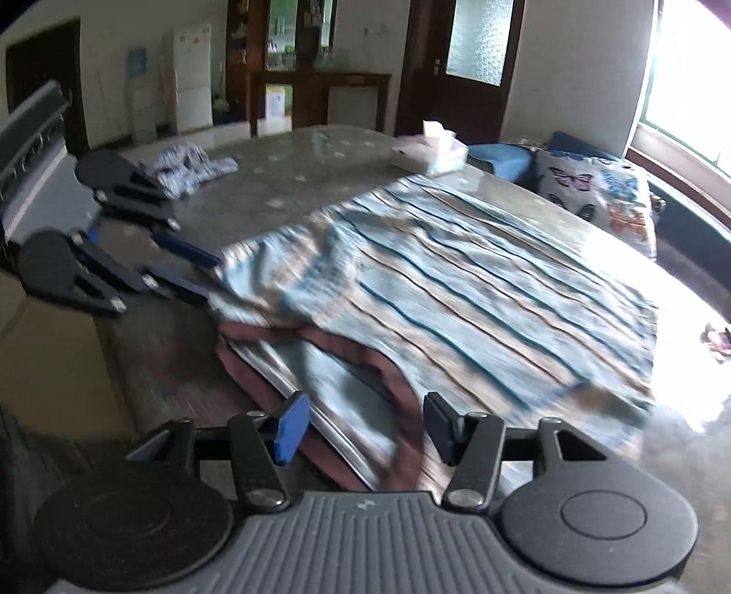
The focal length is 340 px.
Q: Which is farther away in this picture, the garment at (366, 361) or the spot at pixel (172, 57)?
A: the spot at pixel (172, 57)
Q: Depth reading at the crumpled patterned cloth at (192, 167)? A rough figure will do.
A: 0.46 meters
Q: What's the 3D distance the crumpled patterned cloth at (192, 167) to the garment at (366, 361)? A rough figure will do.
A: 0.46 meters
